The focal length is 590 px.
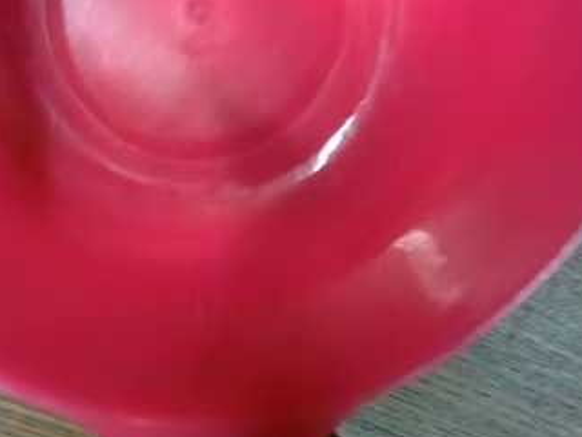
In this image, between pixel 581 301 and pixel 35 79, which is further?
pixel 581 301

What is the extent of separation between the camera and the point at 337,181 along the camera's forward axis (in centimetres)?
10.0

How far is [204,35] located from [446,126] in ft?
0.134

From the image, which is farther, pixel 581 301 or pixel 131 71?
pixel 581 301

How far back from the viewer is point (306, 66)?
9.8cm

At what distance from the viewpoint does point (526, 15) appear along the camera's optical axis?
0.305 ft

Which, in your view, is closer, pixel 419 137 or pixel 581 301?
pixel 419 137

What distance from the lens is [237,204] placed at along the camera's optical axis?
9.9cm

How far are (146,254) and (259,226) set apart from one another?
1.9 centimetres

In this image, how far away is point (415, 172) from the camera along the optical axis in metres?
0.097

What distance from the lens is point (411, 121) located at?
9.9 cm

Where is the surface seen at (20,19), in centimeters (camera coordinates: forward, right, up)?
(8.9, -4.2, 3.1)

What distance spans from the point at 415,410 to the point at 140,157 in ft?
0.243

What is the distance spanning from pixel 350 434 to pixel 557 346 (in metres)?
0.045

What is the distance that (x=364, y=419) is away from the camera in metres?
0.120

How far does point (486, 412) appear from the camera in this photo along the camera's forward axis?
0.124 meters

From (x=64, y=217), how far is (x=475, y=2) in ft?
0.241

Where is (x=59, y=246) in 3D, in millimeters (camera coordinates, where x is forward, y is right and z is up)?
(92, -37, -5)

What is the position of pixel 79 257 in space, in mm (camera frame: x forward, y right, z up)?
(92, -34, -6)

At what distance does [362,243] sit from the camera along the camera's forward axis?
97 millimetres

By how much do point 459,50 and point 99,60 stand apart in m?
0.057
